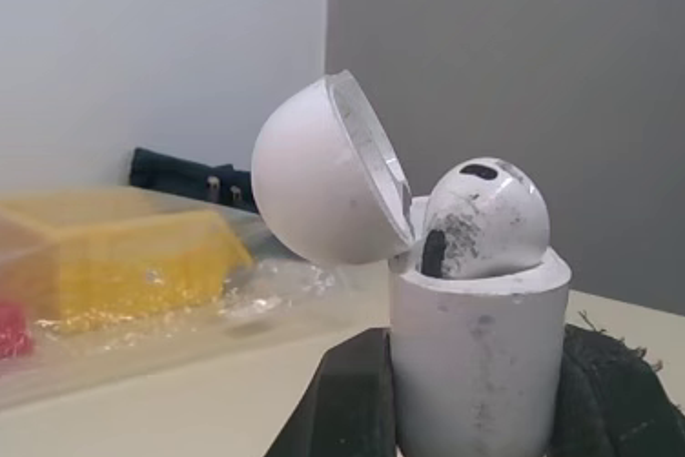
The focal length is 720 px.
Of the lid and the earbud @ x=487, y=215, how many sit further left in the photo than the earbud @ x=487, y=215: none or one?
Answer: one
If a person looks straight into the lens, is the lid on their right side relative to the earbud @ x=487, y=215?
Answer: yes
